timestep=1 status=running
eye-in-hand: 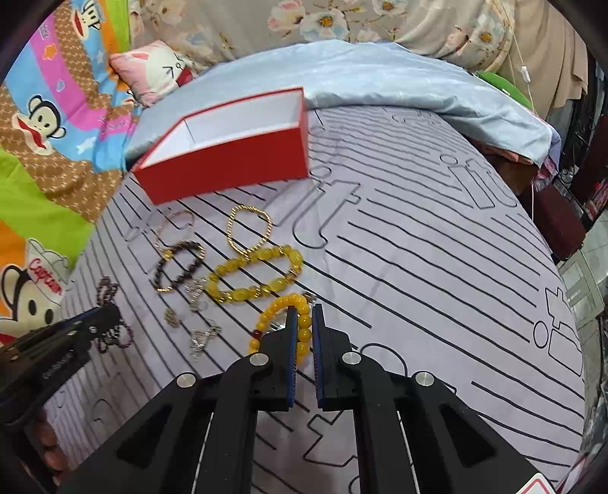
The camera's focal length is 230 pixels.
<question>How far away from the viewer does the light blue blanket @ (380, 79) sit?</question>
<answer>40.8 cm.</answer>
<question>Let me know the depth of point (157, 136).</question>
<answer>38.9 cm.</answer>
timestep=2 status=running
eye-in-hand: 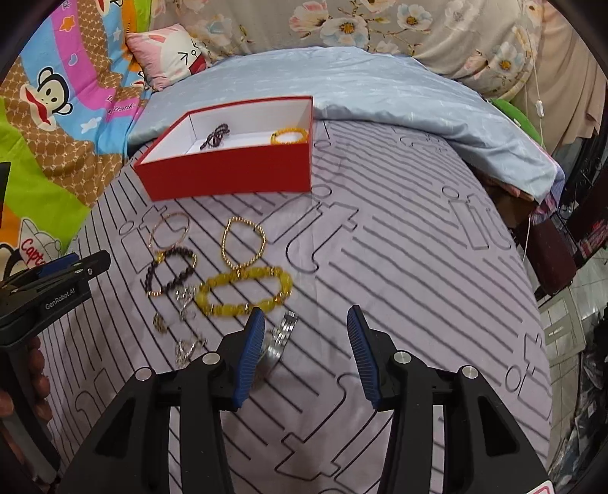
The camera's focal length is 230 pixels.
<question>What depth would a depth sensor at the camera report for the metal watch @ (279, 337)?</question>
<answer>17.7 cm.</answer>
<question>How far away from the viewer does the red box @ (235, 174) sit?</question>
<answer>24.6 cm.</answer>
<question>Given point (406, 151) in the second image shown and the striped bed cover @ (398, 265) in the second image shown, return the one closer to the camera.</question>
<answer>The striped bed cover @ (398, 265) in the second image shown.</answer>
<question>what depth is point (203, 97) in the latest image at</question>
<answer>45.1 cm.</answer>
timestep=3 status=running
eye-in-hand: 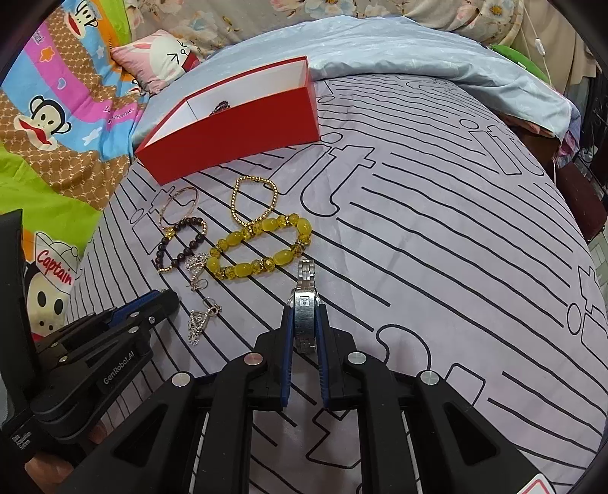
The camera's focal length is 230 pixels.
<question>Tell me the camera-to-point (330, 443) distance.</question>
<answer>10.1 cm.</answer>
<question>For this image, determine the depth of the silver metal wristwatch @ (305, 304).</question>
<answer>11.7 cm.</answer>
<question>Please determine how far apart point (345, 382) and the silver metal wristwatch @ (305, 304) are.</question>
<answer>5.2 cm.</answer>
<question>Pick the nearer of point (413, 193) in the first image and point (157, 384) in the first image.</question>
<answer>Point (157, 384) in the first image.</answer>
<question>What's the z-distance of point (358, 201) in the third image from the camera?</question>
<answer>18.0 cm.</answer>
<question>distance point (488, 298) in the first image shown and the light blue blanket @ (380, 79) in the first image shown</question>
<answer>50.7 cm.</answer>
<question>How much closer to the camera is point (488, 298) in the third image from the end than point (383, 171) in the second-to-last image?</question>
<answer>13.9 cm.</answer>
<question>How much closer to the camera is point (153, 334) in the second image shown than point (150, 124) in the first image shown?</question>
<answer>28.6 cm.</answer>
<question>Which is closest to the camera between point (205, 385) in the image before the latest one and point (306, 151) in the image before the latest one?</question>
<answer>Point (205, 385) in the image before the latest one.</answer>
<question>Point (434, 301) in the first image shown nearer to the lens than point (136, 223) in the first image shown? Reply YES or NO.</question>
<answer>YES.</answer>
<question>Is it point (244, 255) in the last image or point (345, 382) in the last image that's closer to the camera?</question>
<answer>Point (345, 382) in the last image.</answer>
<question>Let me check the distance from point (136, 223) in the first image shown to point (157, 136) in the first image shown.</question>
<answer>25.4 cm.</answer>
